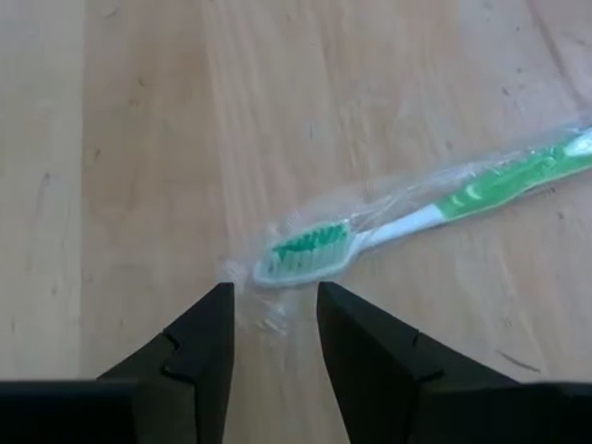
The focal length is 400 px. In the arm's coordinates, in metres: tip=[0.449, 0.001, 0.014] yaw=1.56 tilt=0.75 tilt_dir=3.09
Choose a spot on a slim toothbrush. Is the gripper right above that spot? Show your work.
Slim toothbrush: at (306, 258)
Where the gripper would land: (269, 306)
Gap right in the image ≈ 0.013 m
Gap up in the image ≈ 0.015 m
Image right, in the arm's axes = (cos(yaw), sin(yaw)) = (cos(1.56), sin(1.56)) = (0.011, 1.000)
Image up, in the arm's axes = (-sin(yaw), cos(yaw)) = (-1.000, 0.011)
Move = gap right × image right + gap up × image up = 0.013 × (0.011, 1.000) + 0.015 × (-1.000, 0.011) = (-0.015, 0.013) m
New position = tip + move = (0.449, 0.001) + (-0.015, 0.013) = (0.434, 0.014) m
Distance to move = √((-0.015)² + 0.013²) = 0.01985 m
Lined up (within 0.02 m)? 0.01985 < 0.02, so yes
